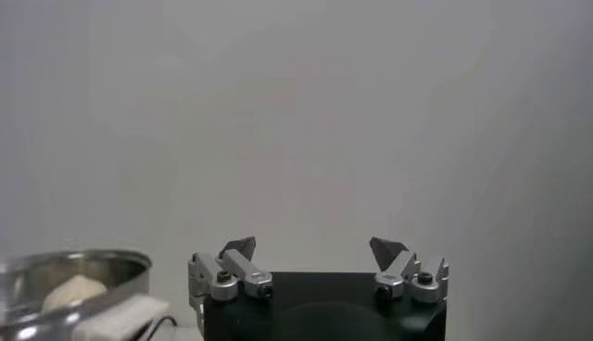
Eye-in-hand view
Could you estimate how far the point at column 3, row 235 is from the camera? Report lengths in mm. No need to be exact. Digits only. 779
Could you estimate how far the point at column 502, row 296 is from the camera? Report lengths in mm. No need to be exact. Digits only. 599
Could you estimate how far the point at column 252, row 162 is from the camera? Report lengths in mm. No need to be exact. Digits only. 672
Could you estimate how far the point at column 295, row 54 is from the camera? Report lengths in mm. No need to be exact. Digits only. 655
